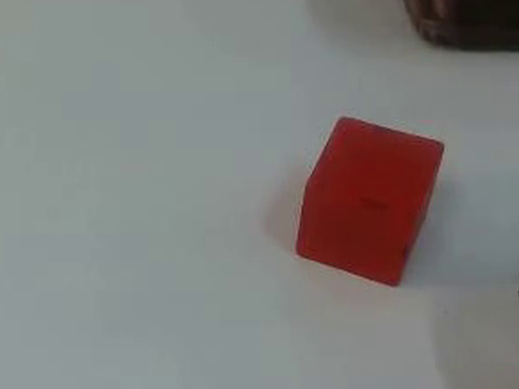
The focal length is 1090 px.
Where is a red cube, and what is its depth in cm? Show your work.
Position in the image: (370, 184)
Edge pixels: (343, 268), (388, 129)
Apparent span = sqrt((388 - 343)^2 + (268 - 129)^2) = 146 px
Actual span ≈ 6.6 cm
Depth = focal length * actual span / apparent span = 1090 * 6.6 / 146 = 49.3 cm
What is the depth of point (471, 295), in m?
0.495
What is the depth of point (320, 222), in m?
0.490
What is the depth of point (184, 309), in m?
0.496
